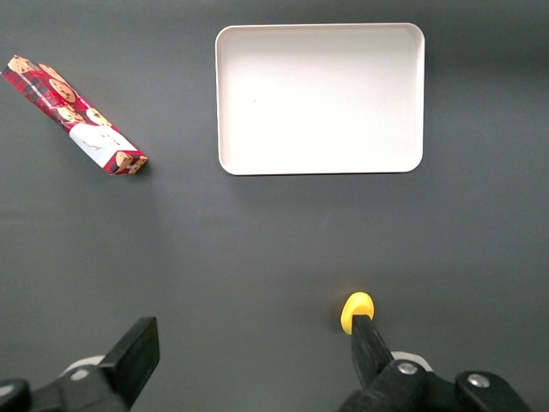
- Check: the tray at 320,164 nearer than 32cm to camera? Return a boolean.
- false
- Is point 210,386 or is point 44,85 the farther one from the camera?
- Between point 210,386 and point 44,85, the greater distance from the camera belongs to point 210,386.
- I need to know: is the red cookie box at 73,116 over 30cm from the camera? Return a boolean.
- true
- What distance is there between the red cookie box at 73,116 and the tray at 320,164, in centimeters?
- distance from the red cookie box at 73,116 to the tray at 320,164 is roughly 41.5cm
- Give me the direct distance from point 534,44 to point 534,389. (in centimeters)
- The Euclidean distance from point 534,44 to point 534,389 measures 64.0cm.
- Tell me the distance between the camera and point 245,361. (in centimeters)
- The distance from the camera to point 245,361 is 64.1cm.
- Could you tell me how far apart point 44,85 and point 516,116 really are, in centimeters?
- Point 44,85 and point 516,116 are 79.9cm apart.
- Point 123,69 is how far from the camera, in centimeters?
- The camera depth at point 123,69 is 58.3cm.
